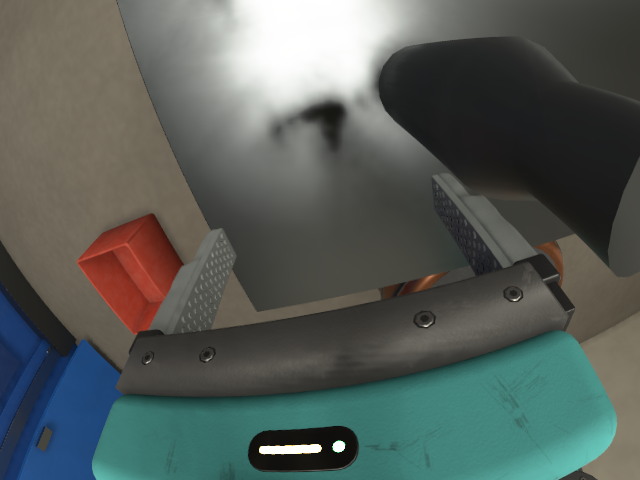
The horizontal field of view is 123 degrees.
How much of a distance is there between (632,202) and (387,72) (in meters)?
0.25

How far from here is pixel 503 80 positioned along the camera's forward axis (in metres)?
0.10

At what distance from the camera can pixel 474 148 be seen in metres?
0.13

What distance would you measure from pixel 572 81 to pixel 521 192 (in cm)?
6.0

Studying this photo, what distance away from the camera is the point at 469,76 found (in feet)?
0.38

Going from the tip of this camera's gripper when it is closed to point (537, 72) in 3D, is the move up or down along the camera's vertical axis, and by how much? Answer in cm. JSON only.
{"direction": "up", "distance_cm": 6.2}

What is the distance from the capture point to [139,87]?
31.32 inches

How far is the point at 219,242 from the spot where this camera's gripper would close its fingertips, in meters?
0.06

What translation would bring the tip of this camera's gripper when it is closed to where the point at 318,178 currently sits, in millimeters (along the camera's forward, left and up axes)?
(194, 5, 61)

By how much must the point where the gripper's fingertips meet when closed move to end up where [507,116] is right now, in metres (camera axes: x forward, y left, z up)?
(-0.050, -0.076, 0.041)

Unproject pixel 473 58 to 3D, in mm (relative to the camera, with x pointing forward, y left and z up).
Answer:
(114, -75, 89)

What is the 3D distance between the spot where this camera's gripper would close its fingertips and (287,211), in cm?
22.4

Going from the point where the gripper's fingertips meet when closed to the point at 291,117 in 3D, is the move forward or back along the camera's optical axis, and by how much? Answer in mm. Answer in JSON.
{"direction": "forward", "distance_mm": 154}

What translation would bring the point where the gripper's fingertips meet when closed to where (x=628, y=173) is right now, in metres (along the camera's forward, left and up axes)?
(-0.104, -0.079, 0.006)

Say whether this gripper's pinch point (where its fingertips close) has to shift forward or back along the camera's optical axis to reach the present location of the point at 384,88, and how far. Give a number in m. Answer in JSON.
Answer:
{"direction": "forward", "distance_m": 0.107}

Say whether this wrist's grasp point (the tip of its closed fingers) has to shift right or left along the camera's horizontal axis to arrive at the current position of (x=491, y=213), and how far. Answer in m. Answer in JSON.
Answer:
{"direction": "right", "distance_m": 0.061}

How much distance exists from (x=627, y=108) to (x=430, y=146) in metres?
0.13

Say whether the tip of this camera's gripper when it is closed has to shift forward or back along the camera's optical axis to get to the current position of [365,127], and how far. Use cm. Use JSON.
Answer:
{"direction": "forward", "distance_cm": 16.0}

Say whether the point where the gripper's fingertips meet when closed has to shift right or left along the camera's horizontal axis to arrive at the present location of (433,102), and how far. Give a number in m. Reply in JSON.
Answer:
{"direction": "right", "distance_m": 0.058}

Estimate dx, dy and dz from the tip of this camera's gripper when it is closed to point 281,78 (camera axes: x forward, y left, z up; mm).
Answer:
(130, 44, 159)
